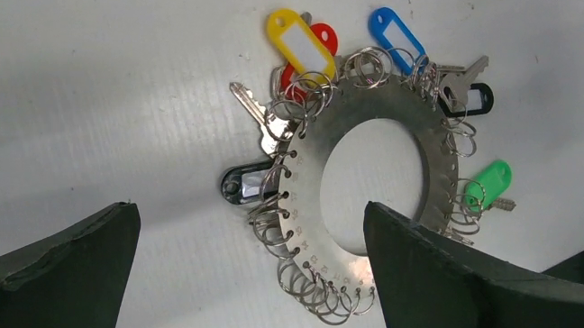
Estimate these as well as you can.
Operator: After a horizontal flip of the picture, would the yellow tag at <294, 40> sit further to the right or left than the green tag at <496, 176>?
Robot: right
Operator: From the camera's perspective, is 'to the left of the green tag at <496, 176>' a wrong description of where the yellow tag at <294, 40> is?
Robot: no
